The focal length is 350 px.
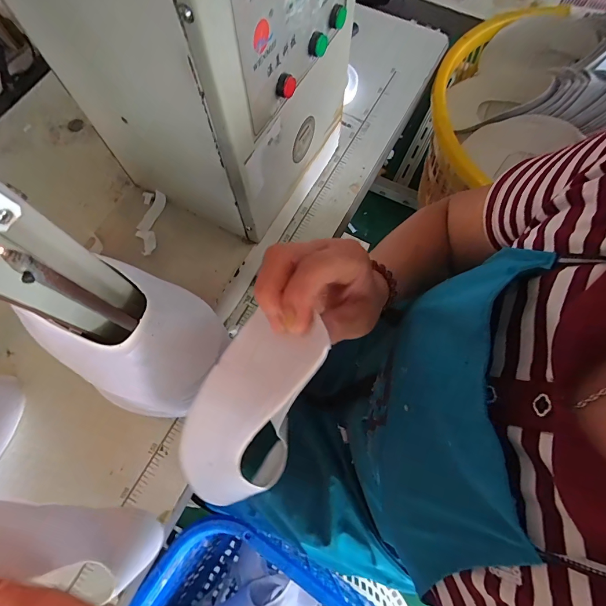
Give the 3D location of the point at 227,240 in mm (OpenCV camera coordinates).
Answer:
(-89, -74, 408)

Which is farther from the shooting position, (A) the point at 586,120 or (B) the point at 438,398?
(A) the point at 586,120

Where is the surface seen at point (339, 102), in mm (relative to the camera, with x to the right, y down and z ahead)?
(45, -247, 428)

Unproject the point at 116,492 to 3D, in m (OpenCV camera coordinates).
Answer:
(-0.196, 0.199, 0.365)

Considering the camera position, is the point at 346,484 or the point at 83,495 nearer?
the point at 83,495

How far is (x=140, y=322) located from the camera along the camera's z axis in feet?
0.915

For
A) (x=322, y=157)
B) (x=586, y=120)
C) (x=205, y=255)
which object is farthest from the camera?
(x=586, y=120)

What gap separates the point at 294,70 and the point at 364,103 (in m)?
0.284

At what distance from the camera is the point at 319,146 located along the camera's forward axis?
17.46 inches

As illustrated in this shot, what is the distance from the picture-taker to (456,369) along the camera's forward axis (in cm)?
23.3

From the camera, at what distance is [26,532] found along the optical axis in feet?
0.770

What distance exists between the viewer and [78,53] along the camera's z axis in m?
0.255

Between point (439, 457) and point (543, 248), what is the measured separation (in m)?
0.158

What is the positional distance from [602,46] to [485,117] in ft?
0.603

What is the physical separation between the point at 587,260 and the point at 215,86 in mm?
250

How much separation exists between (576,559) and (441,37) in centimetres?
71.1

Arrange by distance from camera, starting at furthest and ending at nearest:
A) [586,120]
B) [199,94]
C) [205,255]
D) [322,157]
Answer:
1. [586,120]
2. [322,157]
3. [205,255]
4. [199,94]

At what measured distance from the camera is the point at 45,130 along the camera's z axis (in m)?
0.527

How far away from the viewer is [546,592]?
16.8 cm

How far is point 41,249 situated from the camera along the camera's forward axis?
0.657ft

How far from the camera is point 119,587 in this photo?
10.87 inches

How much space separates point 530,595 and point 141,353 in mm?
288
